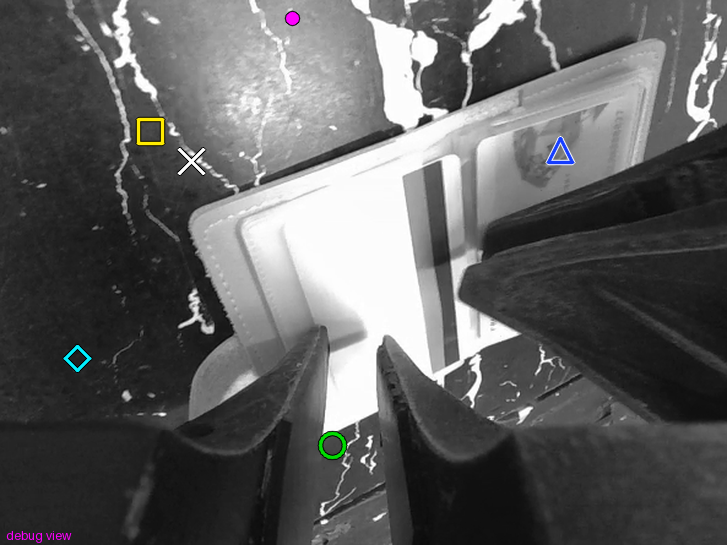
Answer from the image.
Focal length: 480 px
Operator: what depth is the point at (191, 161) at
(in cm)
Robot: 10.9
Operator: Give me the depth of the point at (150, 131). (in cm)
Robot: 10.2
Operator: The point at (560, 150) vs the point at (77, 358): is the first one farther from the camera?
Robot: Yes.
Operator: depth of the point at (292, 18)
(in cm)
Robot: 10.5
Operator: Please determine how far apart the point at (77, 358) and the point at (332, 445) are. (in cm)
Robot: 10.5
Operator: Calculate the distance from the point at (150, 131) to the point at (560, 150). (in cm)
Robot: 11.9
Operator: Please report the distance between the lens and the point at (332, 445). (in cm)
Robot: 19.1
